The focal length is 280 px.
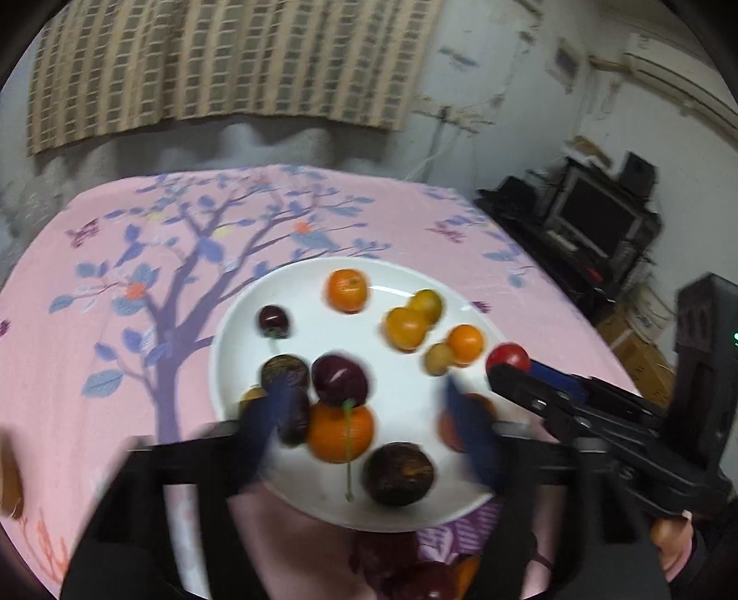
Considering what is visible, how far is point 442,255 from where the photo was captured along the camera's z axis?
0.41 metres

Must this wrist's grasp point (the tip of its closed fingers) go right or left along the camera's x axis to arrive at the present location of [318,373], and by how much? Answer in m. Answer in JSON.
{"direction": "left", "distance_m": 0.027}

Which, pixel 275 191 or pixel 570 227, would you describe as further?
pixel 570 227

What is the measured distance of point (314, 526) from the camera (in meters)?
0.13

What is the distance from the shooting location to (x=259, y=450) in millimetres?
76

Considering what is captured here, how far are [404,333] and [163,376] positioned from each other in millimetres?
204

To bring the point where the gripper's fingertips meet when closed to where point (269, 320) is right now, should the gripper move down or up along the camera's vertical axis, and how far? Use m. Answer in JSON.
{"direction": "up", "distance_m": 0.022}

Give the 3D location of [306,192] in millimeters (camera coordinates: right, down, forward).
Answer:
(-99, -188, 446)

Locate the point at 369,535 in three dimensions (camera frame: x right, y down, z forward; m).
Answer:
(0.003, 0.127, 0.118)

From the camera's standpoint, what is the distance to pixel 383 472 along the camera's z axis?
14.2 cm

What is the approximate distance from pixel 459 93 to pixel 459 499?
4.127 feet

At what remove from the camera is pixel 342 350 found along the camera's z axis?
0.790 feet

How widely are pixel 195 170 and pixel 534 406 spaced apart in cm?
106.0

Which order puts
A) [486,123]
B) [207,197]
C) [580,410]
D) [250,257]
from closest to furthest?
[580,410]
[250,257]
[207,197]
[486,123]

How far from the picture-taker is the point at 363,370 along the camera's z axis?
163 mm

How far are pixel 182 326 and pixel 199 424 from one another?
0.314 feet

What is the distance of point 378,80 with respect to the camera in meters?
0.69

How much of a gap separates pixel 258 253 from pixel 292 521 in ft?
0.90

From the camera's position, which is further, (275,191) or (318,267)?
(275,191)

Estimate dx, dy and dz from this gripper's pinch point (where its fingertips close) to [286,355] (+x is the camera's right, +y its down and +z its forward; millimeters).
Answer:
(-56, 2, 63)

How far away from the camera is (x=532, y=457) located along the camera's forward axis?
0.207 feet

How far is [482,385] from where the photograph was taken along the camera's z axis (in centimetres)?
24.2

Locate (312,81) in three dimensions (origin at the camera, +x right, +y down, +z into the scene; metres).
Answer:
(-0.168, -0.706, 0.685)

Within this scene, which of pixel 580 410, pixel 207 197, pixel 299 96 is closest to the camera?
pixel 580 410

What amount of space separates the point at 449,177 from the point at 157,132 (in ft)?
3.85

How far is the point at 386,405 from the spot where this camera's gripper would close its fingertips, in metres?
0.09

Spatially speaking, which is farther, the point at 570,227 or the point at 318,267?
the point at 570,227
